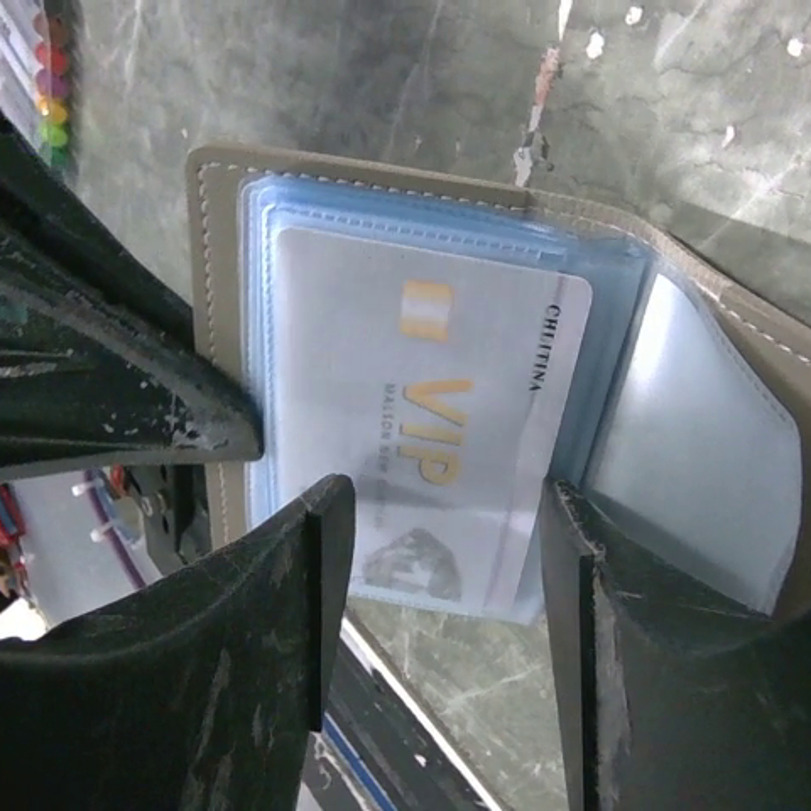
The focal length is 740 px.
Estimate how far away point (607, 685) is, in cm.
7.5
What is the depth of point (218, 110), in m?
0.231
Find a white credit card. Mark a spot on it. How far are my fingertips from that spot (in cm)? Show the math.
Where the fingertips would meet: at (446, 494), depth ≈ 14.9 cm
White credit card: at (423, 353), depth ≈ 13.4 cm
Forward = object depth − fingertip depth = 13.4 − 14.9 = -1.5 cm
Right of the fingertips ≈ -0.4 cm
Down from the fingertips ≈ -2.7 cm
Distance = √(forward² + right² + down²) = √((-1.5)² + (-0.4)² + (-2.7)²) = 3.1 cm
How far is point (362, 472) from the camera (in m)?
0.151
